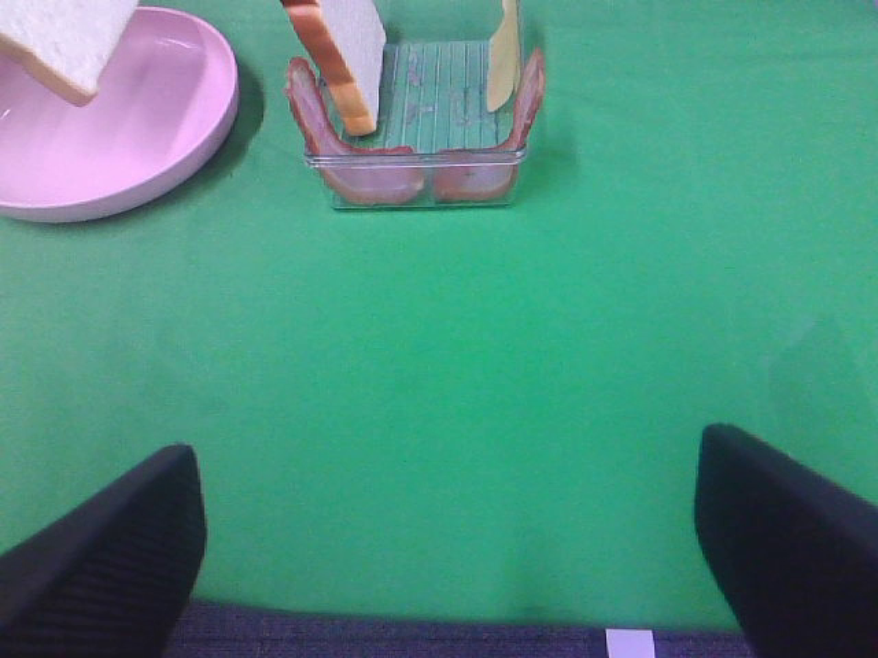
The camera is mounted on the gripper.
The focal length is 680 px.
1. Does the bread at column 343, row 34 lie closer than 35 inches to the tips of the claw? Reply YES or NO.
YES
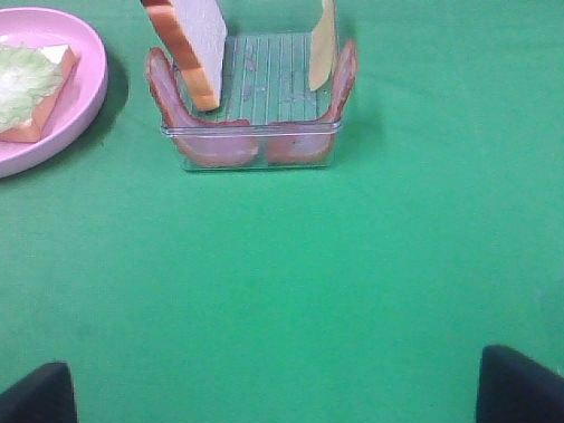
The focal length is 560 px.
2. Does the bread at column 190, row 27 lie closer than 6 inches to the tips of the claw? Reply YES or NO.
NO
